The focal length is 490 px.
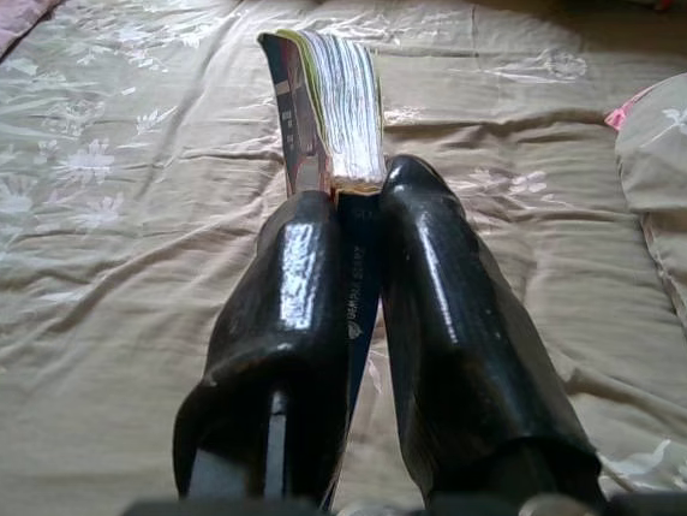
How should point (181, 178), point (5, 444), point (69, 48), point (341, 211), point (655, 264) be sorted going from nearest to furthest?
point (341, 211) < point (5, 444) < point (655, 264) < point (181, 178) < point (69, 48)

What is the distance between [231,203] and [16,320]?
244 millimetres

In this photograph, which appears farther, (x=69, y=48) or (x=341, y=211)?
(x=69, y=48)

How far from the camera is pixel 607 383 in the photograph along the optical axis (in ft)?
1.296

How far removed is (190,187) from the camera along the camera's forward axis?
578 mm

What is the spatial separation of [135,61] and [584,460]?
87.2cm

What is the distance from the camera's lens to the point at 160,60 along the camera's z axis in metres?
0.773

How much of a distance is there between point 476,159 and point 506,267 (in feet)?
0.568

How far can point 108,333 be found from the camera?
0.446 m

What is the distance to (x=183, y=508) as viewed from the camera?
2.08 inches

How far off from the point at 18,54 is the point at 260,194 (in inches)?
22.72

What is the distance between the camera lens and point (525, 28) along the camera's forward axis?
2.560ft

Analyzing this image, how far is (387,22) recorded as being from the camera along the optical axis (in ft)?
2.667

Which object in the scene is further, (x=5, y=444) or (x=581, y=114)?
(x=581, y=114)

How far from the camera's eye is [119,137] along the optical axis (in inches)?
25.50

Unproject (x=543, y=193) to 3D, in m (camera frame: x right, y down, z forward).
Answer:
(0.231, -0.075, 0.552)

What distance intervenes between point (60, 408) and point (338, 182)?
0.420m

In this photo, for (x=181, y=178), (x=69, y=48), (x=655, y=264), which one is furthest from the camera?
(x=69, y=48)

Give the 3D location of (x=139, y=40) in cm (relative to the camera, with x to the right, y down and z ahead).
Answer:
(-35.6, -37.8, 82.0)

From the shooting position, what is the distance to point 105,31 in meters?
0.842

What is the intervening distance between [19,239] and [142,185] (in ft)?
0.474

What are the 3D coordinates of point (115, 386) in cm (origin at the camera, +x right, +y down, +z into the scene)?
(-19.9, 11.2, 41.2)

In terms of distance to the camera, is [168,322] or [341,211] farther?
[168,322]
